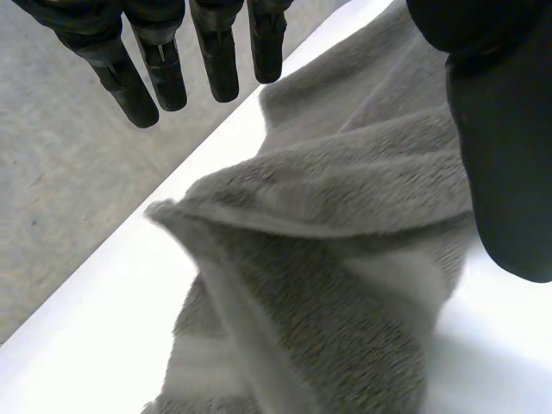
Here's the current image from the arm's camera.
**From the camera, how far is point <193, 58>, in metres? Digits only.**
0.668

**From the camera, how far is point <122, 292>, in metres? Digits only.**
0.409

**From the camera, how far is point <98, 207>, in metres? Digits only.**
0.592

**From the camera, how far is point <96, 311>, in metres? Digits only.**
0.412

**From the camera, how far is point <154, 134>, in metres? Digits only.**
0.638

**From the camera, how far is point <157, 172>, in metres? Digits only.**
0.647

